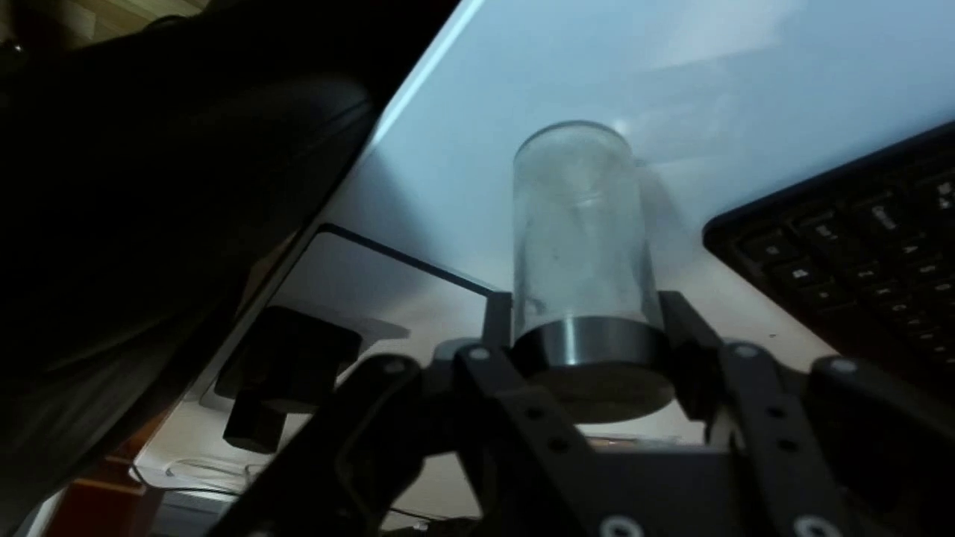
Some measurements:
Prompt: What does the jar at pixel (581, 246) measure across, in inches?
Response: Probably around 1.6 inches.

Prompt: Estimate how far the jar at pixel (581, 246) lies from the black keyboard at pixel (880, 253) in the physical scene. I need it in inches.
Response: Looks like 5.5 inches.

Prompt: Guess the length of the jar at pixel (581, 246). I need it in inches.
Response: Probably 4.0 inches.

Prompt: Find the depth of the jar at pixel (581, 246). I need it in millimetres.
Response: 156 millimetres from the camera.

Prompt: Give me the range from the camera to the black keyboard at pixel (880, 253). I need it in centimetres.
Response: Close to 21.4 centimetres.

